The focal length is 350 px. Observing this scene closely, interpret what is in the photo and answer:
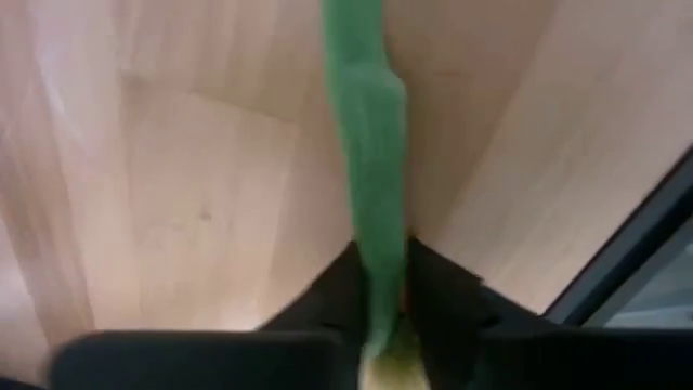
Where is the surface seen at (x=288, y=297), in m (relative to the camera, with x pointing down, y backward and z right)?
(0.032, -0.114, -0.020)

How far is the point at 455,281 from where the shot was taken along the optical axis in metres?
0.075

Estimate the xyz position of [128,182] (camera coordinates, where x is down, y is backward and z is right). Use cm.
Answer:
(-0.4, -9.9, -6.3)

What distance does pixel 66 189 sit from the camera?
10.4cm

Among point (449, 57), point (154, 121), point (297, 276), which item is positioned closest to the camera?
point (449, 57)

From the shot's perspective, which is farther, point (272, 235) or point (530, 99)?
point (272, 235)

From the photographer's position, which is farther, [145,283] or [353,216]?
[145,283]

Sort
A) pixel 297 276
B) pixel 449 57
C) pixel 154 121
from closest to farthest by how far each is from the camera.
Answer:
pixel 449 57 → pixel 154 121 → pixel 297 276

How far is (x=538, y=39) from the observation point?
0.063m

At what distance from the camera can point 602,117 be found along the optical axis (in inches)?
2.69

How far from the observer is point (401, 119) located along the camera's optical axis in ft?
0.241

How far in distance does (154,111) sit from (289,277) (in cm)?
5.9

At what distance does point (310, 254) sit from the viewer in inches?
4.01

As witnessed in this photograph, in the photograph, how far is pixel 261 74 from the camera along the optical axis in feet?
0.247

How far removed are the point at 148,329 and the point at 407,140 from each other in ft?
0.422

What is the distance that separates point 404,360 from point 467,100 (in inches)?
2.69

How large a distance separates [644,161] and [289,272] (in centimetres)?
9.2

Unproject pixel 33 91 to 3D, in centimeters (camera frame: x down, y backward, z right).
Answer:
(-2.7, -8.8, -8.0)

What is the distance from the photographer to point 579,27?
2.38 inches

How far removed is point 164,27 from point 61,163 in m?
0.056

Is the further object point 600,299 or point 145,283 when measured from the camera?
point 145,283

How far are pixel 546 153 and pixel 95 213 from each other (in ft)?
0.414

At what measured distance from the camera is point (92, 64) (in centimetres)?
8.1
